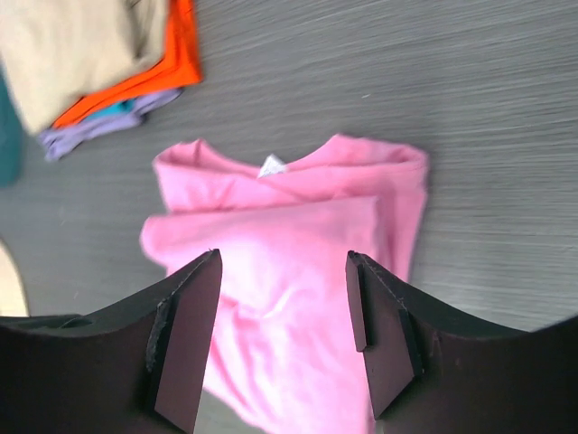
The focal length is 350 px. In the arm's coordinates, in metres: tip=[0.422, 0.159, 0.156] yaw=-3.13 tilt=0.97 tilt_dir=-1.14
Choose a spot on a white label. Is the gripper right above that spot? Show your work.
White label: pixel (274, 166)
Spot straight below the gripper: (360, 242)
Error right in the image ≈ -0.088 m
Error up in the image ≈ 0.058 m
Image right, in the arm's axes = (cos(yaw), sin(yaw)) = (cos(-3.13), sin(-3.13)) = (-1.000, -0.012)
Image up, in the arm's axes = (-sin(yaw), cos(yaw)) = (0.012, -1.000)
Move = error right × image right + error up × image up = -0.088 × (-1.000, -0.012) + 0.058 × (0.012, -1.000) = (0.089, -0.057) m
Target = tip + move = (0.422, 0.159) + (0.089, -0.057) = (0.511, 0.102) m
Distance to move = √(0.089² + (-0.057)²) = 0.106 m
Lined up (within 0.02 m)? 0.106 ≥ 0.02, so no
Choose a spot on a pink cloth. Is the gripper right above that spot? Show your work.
Pink cloth: pixel (285, 365)
Spot straight below the gripper: (360, 242)
Error right in the image ≈ -0.055 m
Error up in the image ≈ -0.092 m
Image right, in the arm's axes = (cos(yaw), sin(yaw)) = (cos(-3.13), sin(-3.13)) = (-1.000, -0.012)
Image up, in the arm's axes = (-sin(yaw), cos(yaw)) = (0.012, -1.000)
Move = error right × image right + error up × image up = -0.055 × (-1.000, -0.012) + (-0.092) × (0.012, -1.000) = (0.054, 0.093) m
Target = tip + move = (0.422, 0.159) + (0.054, 0.093) = (0.476, 0.252) m
Distance to move = √(0.054² + 0.093²) = 0.108 m
Lined up (within 0.02 m)? 0.108 ≥ 0.02, so no
